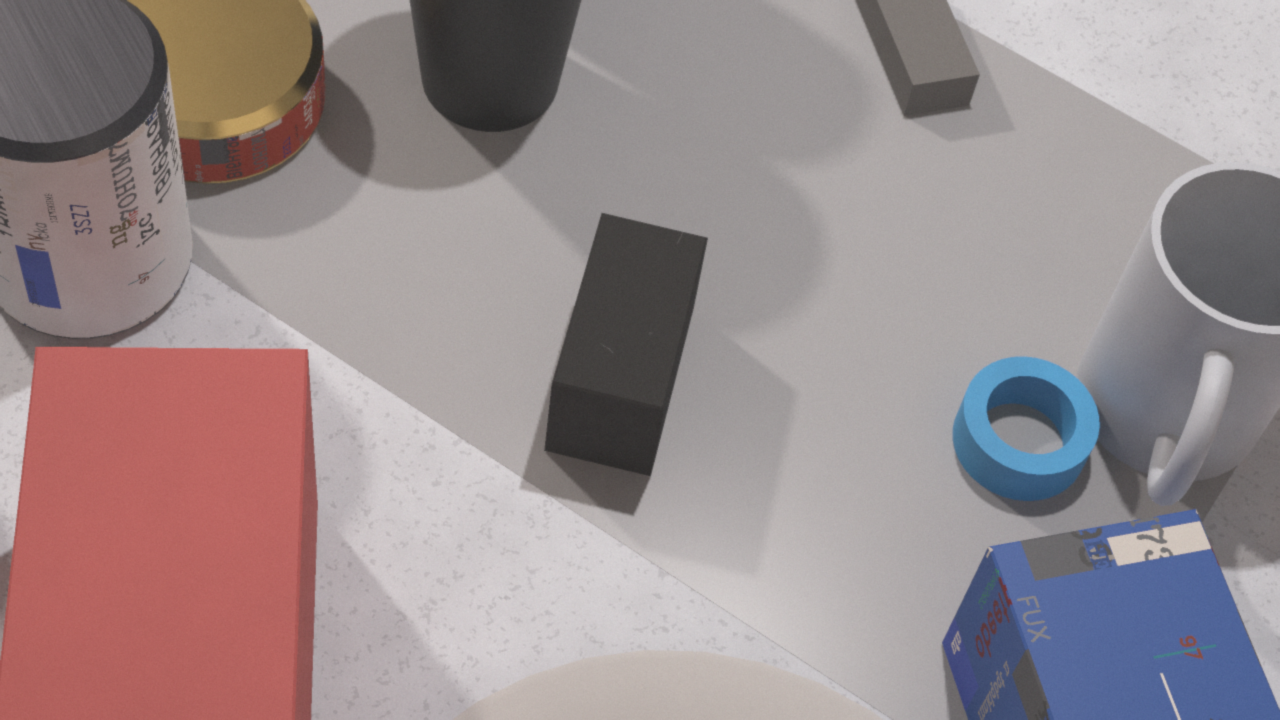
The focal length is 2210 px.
Q: Could you estimate how far the can near (240, 82) is from the camera?
[A] 801mm [B] 516mm [C] 1241mm
A: A
Q: Could you estimate how far the box near (624, 344) is from the camera?
[A] 73mm [B] 742mm [C] 342mm [D] 158mm
A: B
Q: Could you estimate how far the point at (9, 290) is from the camera?
[A] 385mm [B] 196mm [C] 1490mm [D] 757mm
A: D
Q: Could you estimate how far the point at (278, 465) is from the camera?
[A] 1508mm [B] 2306mm [C] 987mm [D] 645mm
A: D
Q: Could you estimate how far the point at (847, 292) is from the camera?
[A] 818mm [B] 506mm
A: A
Q: Could you estimate how far the point at (1227, 711) is from the camera?
[A] 661mm [B] 1369mm [C] 320mm [D] 154mm
A: A
Q: In three-dimensional space, how far apart are the can near (240, 82) and the point at (593, 386)?
[A] 393mm [B] 183mm
A: B
